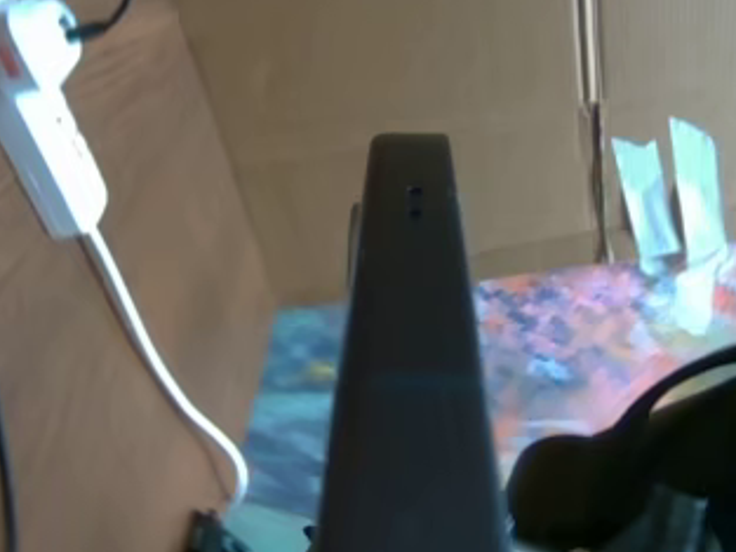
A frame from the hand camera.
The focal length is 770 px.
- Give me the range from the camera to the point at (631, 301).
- 101.9 cm
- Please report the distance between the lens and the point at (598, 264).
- 98.0 cm
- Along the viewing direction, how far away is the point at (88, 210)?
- 52.7 cm
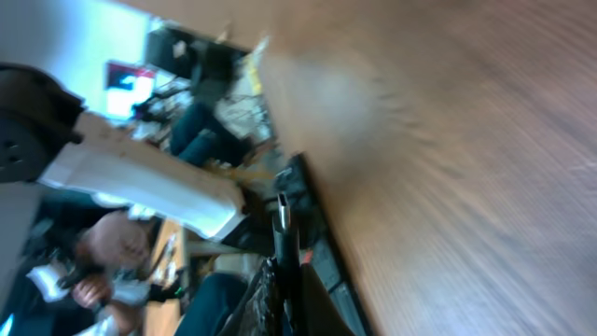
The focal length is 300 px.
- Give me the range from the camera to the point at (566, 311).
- 21.9 cm
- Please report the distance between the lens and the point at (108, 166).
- 28.0 cm
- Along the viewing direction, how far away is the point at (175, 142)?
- 182.0 cm
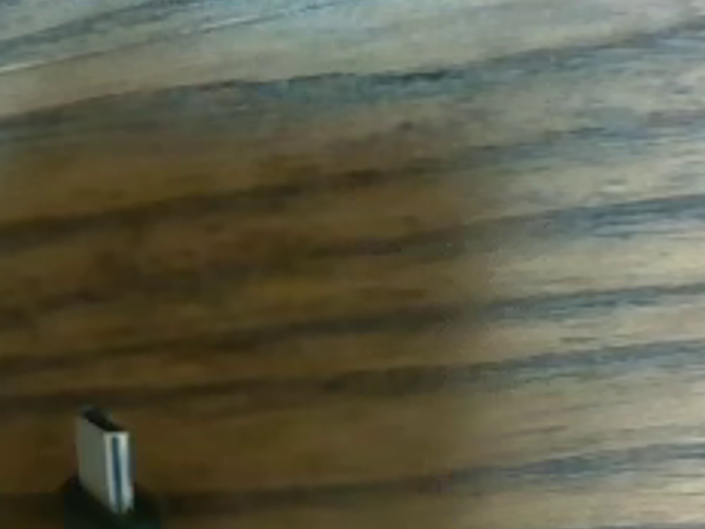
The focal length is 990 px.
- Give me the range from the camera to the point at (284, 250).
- 9.0 cm
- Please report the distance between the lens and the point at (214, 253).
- 8.9 cm
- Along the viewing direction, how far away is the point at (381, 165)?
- 9.0 cm
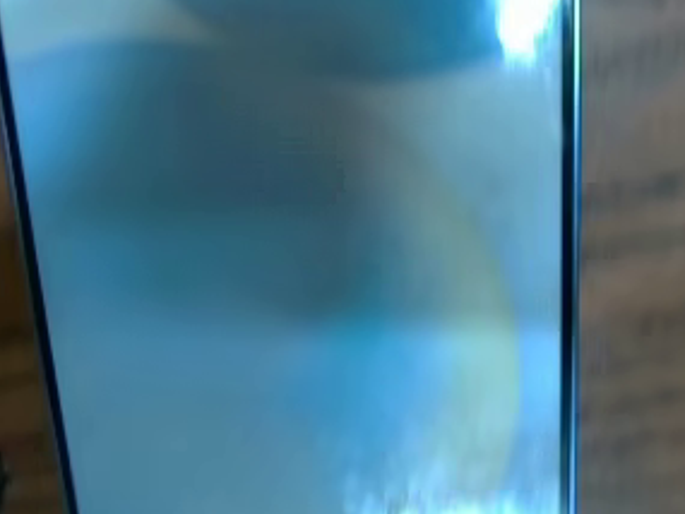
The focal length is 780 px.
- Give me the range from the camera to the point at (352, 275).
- 10.6 cm
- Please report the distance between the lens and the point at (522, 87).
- 9.9 cm
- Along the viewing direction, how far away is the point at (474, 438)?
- 11.3 cm
